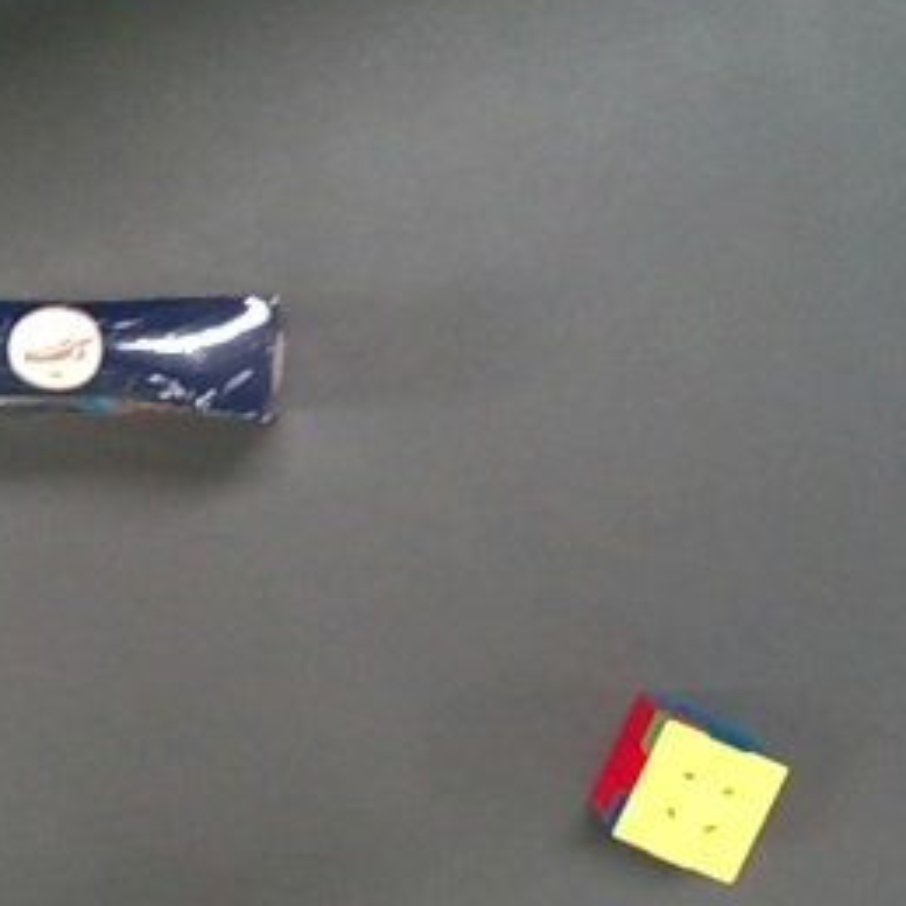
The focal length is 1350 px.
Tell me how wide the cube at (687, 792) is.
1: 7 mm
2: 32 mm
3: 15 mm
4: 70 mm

4: 70 mm

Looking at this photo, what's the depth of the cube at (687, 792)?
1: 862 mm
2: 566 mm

2: 566 mm

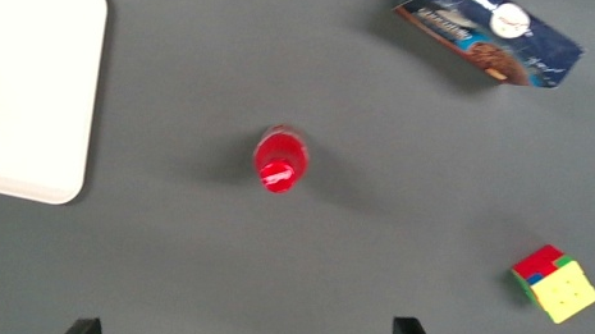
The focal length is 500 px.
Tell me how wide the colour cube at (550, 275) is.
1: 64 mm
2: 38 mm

1: 64 mm

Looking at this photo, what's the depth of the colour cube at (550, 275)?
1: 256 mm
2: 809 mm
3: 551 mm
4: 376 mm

3: 551 mm

